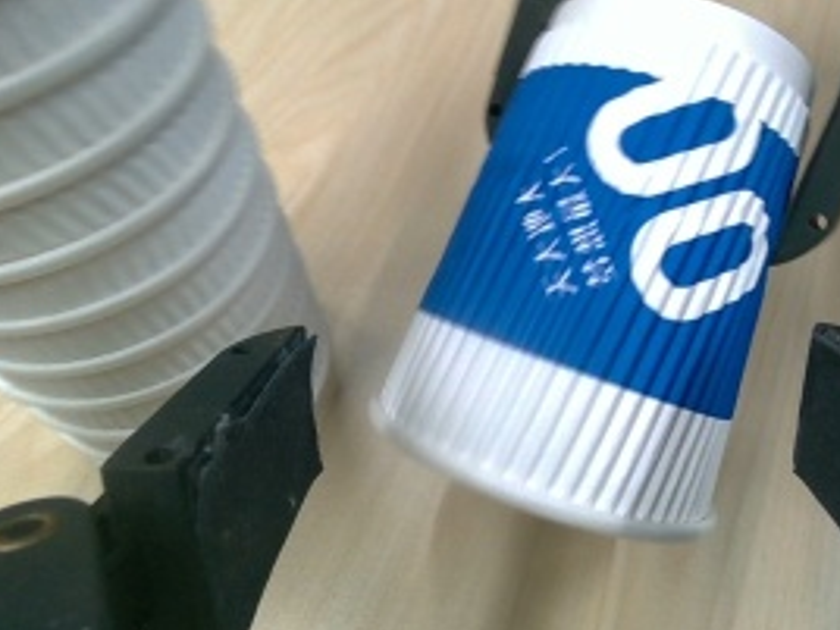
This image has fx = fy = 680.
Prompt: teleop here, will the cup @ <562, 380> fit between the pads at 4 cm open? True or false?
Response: false

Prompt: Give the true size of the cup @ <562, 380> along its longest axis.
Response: about 9.1 cm

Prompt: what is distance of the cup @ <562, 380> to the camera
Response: about 11.1 cm

